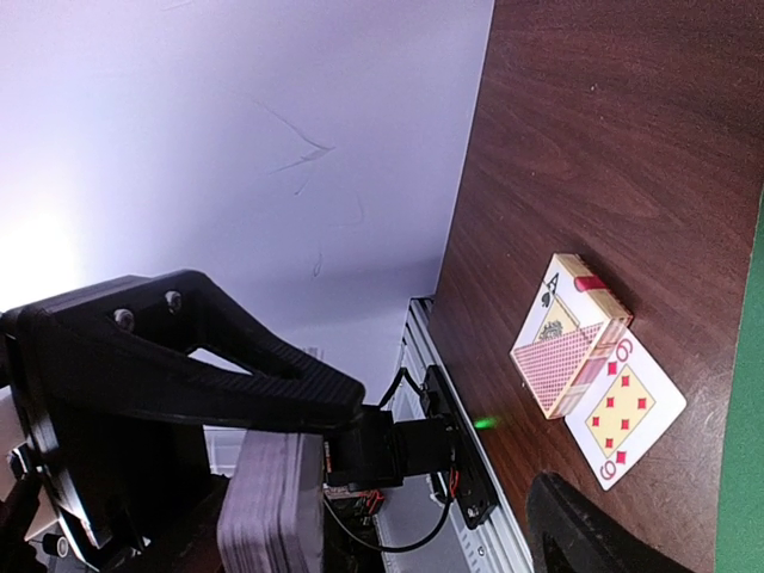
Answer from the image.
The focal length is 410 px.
(1) From the jaws, how far left or right is the card at (633, 402), in cm?
Solution: Estimate: 13.9 cm right.
(2) What is the remaining forward travel for the fingers to reach the card at (633, 402), in cm?
Solution: 9.1 cm.
